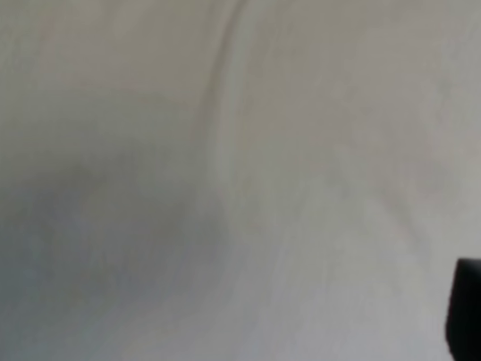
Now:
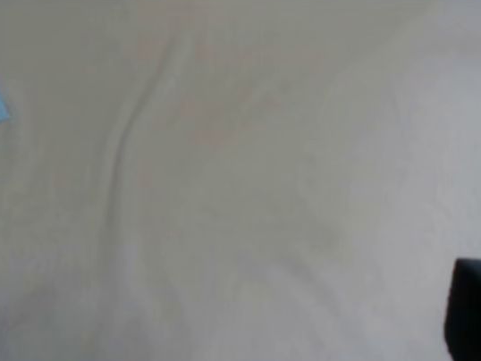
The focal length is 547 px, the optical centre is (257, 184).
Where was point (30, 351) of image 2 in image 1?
[106, 211]
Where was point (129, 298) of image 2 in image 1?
[212, 184]
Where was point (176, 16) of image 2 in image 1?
out of view
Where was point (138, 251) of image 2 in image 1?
[230, 135]
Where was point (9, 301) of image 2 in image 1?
[93, 153]
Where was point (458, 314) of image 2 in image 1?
on the gripper
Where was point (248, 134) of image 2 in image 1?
[380, 26]
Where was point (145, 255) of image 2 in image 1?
[237, 141]
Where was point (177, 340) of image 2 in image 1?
[252, 240]
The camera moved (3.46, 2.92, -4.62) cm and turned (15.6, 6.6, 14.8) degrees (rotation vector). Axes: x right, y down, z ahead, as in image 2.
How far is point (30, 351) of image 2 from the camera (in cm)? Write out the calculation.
In image 1: (106, 211)
Lens distortion: small
Without the rotation = (106, 211) rotated by (-15.6, -6.6, -14.8) degrees = (58, 421)
Disparity in y = 421 − 351 = 70 px
Pixels from centre = 421 − 184 = 237 px
Depth = (focal length × move down − pixels from centre × move ahead) / disparity = (547 × 2.92 − 237 × (-4.62)) / 70 = (1597.24 − (-1094.94)) / 70 = 2692.18 / 70 = 38.5 cm
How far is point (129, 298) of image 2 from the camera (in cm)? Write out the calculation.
In image 1: (212, 184)
Lens distortion: small
Without the rotation = (212, 184) rotated by (-15.6, -6.6, -14.8) degrees = (166, 357)
Disparity in y = 357 − 298 = 59 px
Pixels from centre = 357 − 184 = 173 px
Depth = (focal length × move down − pixels from centre × move ahead) / disparity = (547 × 2.92 − 173 × (-4.62)) / 59 = (1597.24 − (-799.26)) / 59 = 2396.5 / 59 = 40.6 cm
